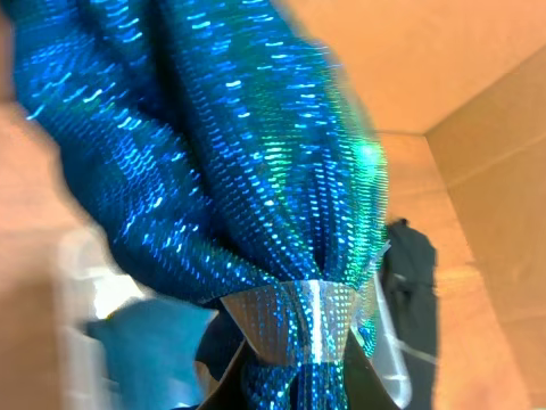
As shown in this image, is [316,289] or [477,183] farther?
[477,183]

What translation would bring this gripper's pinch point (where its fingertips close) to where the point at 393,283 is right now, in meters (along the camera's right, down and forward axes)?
(0.222, 0.114, 0.591)

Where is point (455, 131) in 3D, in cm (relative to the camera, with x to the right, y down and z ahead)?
(46.3, -18.6, 89.8)

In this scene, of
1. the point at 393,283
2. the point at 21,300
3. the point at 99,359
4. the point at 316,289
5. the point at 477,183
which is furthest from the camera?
the point at 477,183

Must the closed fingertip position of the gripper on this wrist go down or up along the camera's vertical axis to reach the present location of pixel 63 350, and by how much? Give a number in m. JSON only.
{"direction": "down", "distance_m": 0.125}

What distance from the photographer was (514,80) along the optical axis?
777 mm

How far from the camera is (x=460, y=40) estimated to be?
63.6 cm

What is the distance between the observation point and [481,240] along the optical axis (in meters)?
0.85

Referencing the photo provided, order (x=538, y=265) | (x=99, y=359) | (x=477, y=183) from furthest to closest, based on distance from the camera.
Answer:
(x=477, y=183), (x=538, y=265), (x=99, y=359)

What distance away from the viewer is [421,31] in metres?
0.58

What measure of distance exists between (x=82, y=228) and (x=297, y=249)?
46.5 cm

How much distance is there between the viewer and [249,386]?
0.06 m

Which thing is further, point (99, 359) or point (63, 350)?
point (63, 350)

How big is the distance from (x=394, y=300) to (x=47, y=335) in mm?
532

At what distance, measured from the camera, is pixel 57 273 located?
0.45 metres

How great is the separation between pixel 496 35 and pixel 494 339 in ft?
2.12

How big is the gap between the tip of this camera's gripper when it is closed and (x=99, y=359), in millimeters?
298

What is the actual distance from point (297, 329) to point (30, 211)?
48.0cm

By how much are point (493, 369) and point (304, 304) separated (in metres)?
0.90

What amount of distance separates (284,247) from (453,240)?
2.954 feet

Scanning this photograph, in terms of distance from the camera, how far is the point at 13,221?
1.448 ft

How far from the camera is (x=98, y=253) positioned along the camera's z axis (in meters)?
0.38

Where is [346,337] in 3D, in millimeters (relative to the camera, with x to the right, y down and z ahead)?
(15, 26, 72)

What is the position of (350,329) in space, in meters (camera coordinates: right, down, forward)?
(0.016, 0.025, 0.074)

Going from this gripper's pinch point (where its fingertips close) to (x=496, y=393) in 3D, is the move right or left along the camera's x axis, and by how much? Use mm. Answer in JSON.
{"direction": "right", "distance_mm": 465}

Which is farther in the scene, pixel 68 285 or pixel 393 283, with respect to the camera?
pixel 393 283

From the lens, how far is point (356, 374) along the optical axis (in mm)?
63
